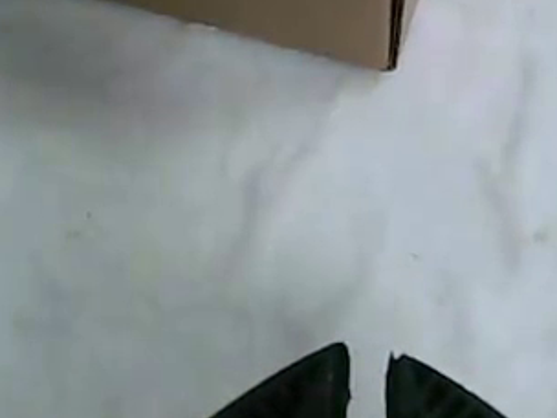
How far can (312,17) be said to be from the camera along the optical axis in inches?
6.58

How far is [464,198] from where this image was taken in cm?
16.8

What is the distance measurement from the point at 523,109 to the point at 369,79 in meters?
0.034

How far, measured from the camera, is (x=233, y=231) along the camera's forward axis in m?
0.173

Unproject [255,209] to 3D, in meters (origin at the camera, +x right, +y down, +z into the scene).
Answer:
(-0.005, 0.000, 0.174)

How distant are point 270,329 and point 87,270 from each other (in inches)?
1.55

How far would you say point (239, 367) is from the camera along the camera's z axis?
0.535 ft

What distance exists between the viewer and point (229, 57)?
0.186 m

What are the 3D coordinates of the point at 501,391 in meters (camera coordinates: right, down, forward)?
(0.043, 0.035, 0.153)

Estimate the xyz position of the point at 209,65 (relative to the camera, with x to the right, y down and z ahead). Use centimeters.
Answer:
(-1.4, -3.1, 18.7)

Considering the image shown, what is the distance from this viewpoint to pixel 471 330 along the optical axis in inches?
6.22

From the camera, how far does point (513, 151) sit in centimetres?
17.0

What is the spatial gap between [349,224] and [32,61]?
78 millimetres

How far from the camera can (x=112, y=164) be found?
0.597 ft

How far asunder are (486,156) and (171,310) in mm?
72

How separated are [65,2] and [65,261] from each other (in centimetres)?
6.0

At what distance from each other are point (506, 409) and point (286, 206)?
6.1 cm

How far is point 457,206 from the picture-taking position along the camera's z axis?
168 millimetres
